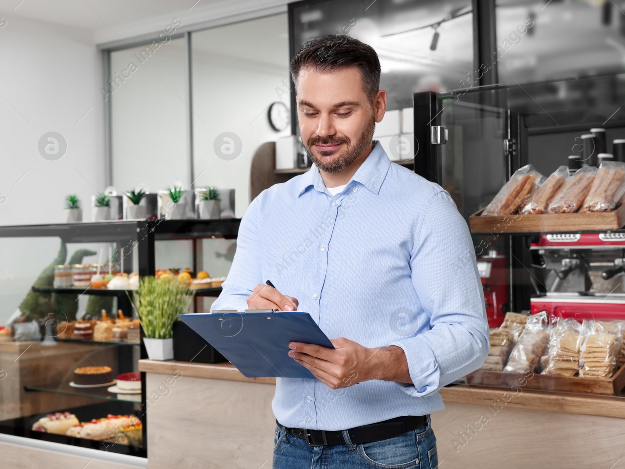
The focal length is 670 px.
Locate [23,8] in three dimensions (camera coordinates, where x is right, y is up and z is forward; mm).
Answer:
(-2146, 1674, 4965)

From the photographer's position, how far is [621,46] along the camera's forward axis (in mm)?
3569

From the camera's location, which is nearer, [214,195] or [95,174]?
[214,195]

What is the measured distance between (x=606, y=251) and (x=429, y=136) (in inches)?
24.8

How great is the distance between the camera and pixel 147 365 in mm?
2736

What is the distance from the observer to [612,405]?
1.72 metres

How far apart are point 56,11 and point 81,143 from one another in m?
1.07

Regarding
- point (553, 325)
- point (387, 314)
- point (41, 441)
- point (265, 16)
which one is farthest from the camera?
point (265, 16)

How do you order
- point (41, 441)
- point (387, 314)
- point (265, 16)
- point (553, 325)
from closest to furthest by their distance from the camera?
point (387, 314) → point (553, 325) → point (41, 441) → point (265, 16)

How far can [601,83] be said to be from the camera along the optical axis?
1899 millimetres

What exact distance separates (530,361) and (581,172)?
0.55 m

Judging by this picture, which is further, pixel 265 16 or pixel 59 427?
pixel 265 16

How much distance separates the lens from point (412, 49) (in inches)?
169

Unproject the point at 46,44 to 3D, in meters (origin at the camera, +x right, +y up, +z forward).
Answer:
(-2.11, 1.50, 5.31)

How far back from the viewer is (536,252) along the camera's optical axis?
2.01 m

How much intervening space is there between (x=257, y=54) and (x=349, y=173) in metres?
3.84

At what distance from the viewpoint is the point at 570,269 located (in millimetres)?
2085

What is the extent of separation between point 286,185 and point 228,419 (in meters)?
1.32

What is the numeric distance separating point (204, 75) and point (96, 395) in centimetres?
292

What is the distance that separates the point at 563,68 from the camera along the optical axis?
379cm

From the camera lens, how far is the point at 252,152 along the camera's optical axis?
16.2 ft

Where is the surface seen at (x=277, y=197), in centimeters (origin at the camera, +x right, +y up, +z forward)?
(-8, 8, 150)
